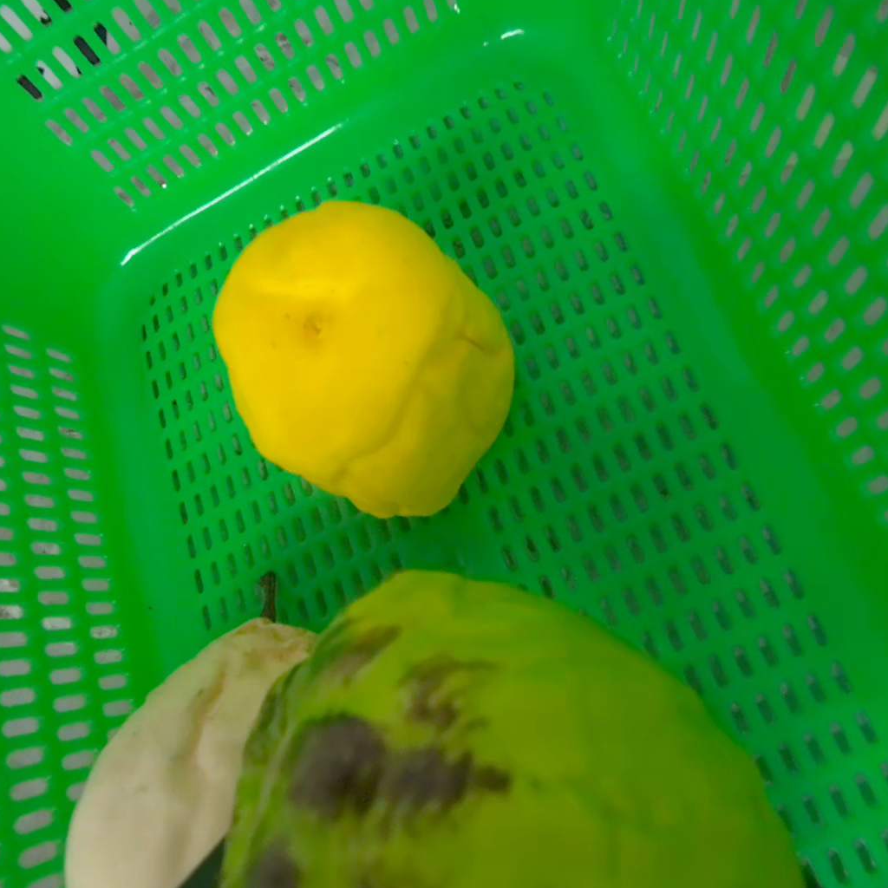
From the camera's view, is the claim 'the yellow fruit located at (363, 361) is not right of the cream-white fruit located at (155, 783)' mistaken? Yes
Scanning the image from right to left, would you reach the cream-white fruit located at (155, 783) after or before the gripper? After
